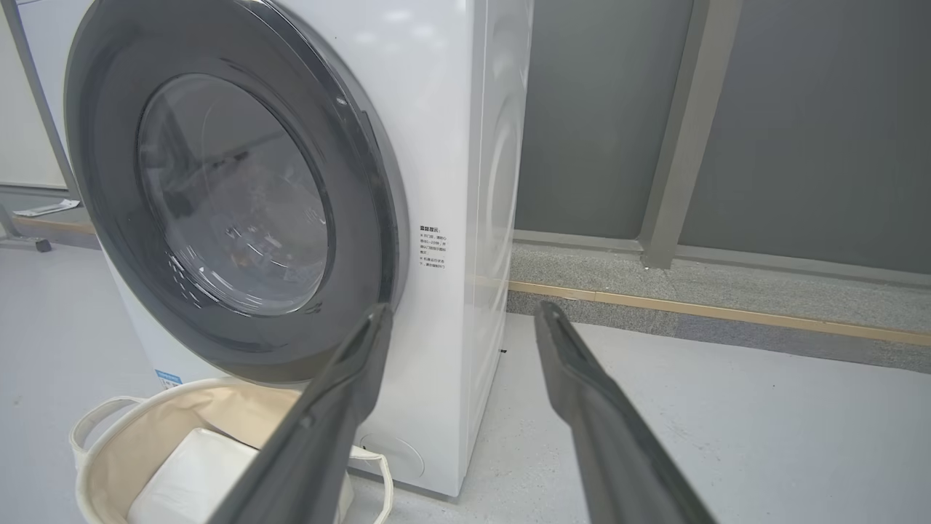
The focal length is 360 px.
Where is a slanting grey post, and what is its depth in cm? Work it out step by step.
Position in the image: (678, 145)
Opposite edges: (666, 126), (708, 136)
Apparent size = √((708 − 666)² + (136 − 126)²) = 43 px
Physical size ≈ 12.1 cm
Depth = focal length × physical size ÷ apparent size = 360 × 12.1 ÷ 43 = 101.3 cm
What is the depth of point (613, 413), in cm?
7.0
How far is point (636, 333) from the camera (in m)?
1.070
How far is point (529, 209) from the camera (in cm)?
132.0
